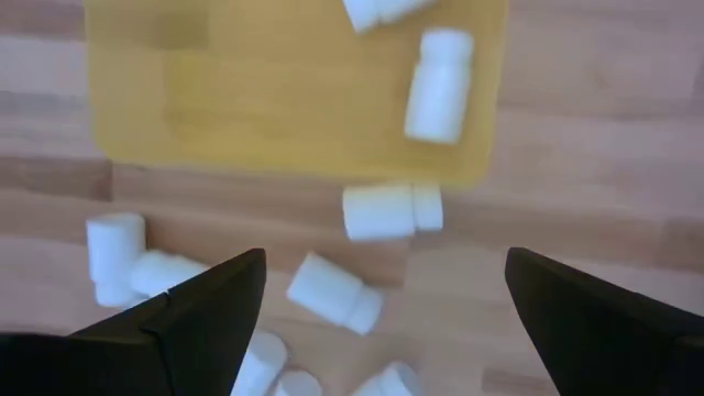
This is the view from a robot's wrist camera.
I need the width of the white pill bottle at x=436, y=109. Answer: 3.7 centimeters
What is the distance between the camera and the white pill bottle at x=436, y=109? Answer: 23.6 centimeters
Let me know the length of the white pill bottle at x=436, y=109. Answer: 7.2 centimeters
